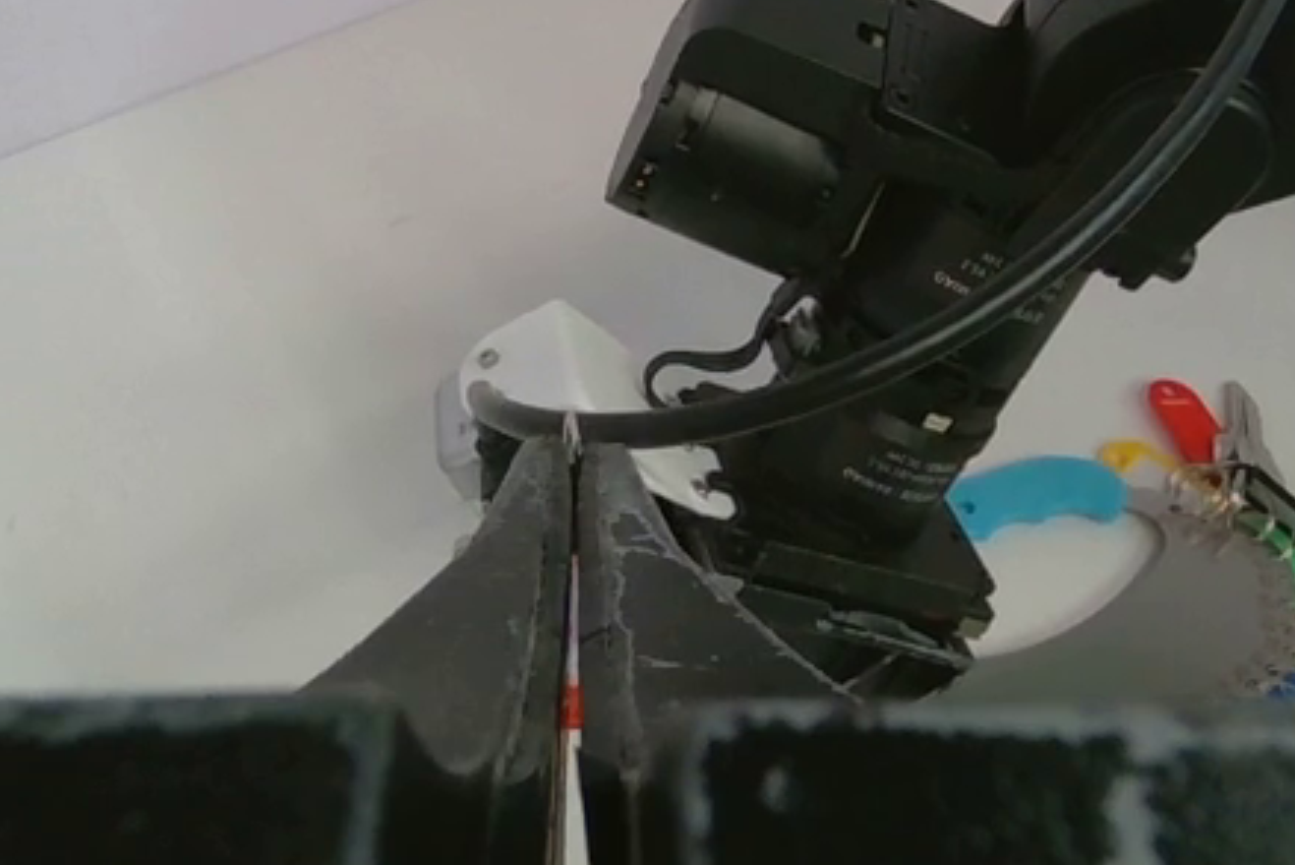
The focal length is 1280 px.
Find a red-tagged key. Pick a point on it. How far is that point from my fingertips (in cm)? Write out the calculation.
Where the fingertips would meet: pixel (576, 471), depth ≈ 14.9 cm
Red-tagged key: pixel (1178, 402), depth ≈ 49.9 cm
Ahead = object depth - fingertip depth = 49.9 - 14.9 = 35.0 cm
Right of the fingertips ≈ 23.2 cm
Down from the fingertips ≈ 1.4 cm
Total distance = √(ahead² + right² + down²) = √(35.0² + 23.2² + 1.4²) = 42.0 cm
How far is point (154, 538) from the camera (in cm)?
49.9
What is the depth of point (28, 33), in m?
0.638
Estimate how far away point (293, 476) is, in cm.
51.5
